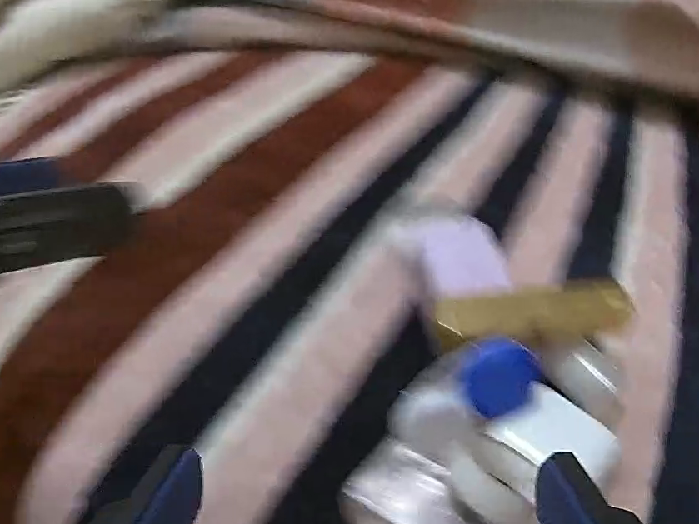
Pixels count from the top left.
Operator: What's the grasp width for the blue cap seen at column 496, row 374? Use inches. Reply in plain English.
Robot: The blue cap seen at column 496, row 374 is approximately 1.2 inches in width.
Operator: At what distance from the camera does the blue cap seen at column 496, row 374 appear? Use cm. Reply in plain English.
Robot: In this image, the depth of the blue cap seen at column 496, row 374 is roughly 18.4 centimeters.
